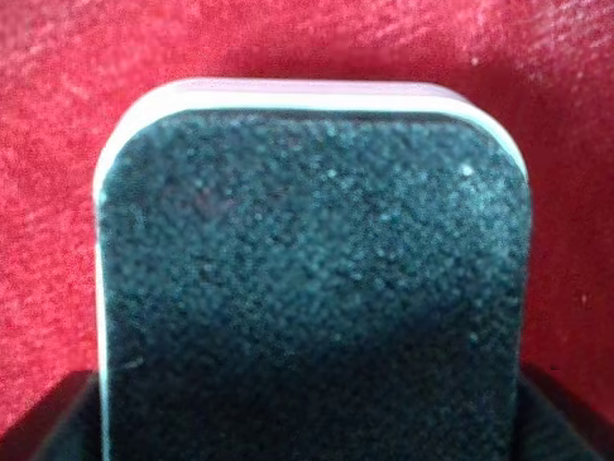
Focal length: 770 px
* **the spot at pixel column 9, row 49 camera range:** 135 mm
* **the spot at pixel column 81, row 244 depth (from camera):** 151 mm
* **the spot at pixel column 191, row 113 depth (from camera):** 95 mm
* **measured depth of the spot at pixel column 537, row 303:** 158 mm
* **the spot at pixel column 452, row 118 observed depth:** 98 mm
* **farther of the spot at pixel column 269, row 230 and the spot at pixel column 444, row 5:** The spot at pixel column 444, row 5
